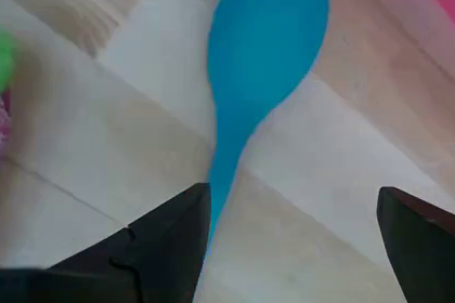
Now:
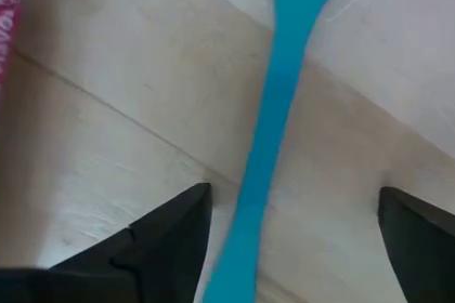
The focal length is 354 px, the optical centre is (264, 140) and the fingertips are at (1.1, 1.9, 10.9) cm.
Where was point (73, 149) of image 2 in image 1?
[35, 234]
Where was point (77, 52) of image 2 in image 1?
[49, 154]
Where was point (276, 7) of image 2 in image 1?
[218, 126]
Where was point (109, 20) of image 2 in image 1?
[81, 130]
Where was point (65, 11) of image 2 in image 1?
[39, 121]
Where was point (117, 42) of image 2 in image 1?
[87, 149]
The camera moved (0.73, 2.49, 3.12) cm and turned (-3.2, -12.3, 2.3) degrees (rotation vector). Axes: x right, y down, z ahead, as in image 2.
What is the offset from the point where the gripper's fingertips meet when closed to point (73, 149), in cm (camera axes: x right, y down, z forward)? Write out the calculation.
Match in image 1: (35, 234)
Lens distortion: small
Without the rotation = (35, 234) rotated by (3.2, 12.3, -2.3) degrees = (136, 211)
Disparity in x = 136 - 73 = 63 px
Pixels from centre = 136 - 264 = -128 px
Depth = (focal length * move right - pixels from centre * move ahead) / disparity = (354 * 0.73 - (-128) * 3.12) / 63 = (258.42 - (-399.36)) / 63 = 657.78 / 63 = 10.4 cm
Right of the camera = (x - centre x) * depth / focal length = (73 - 264) * 10.4 / 354 = -5.6 cm
Down from the camera = (y - centre y) * depth / focal length = (149 - 140) * 10.4 / 354 = 0.3 cm
From the fingertips = (right, down, depth) - fingertips = (-5.6, 0.3, 10.4) - (1.1, 1.9, 10.9) = (-6.7, -1.6, -0.5) cm
Between the fingers? no
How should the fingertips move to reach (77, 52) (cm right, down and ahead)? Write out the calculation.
Match in image 1: (49, 154)
Lens distortion: small
Without the rotation = (49, 154) rotated by (3.2, 12.3, -2.3) degrees = (143, 140)
Disparity in y = 140 - 52 = 88 px
Pixels from centre = 140 - 140 = 0 px
Depth = (focal length * move down - pixels from centre * move ahead) / disparity = (354 * 2.49 - 0 * 3.12) / 88 = (881.46 - 0) / 88 = 881.46 / 88 = 10.0 cm
Right of the camera = (x - centre x) * depth / focal length = (77 - 264) * 10.0 / 354 = -5.3 cm
Down from the camera = (y - centre y) * depth / focal length = (52 - 140) * 10.0 / 354 = -2.5 cm
From the fingertips = (right, down, depth) - fingertips = (-5.3, -2.5, 10.0) - (1.1, 1.9, 10.9) = (-6.4, -4.4, -0.9) cm
Between the fingers? no
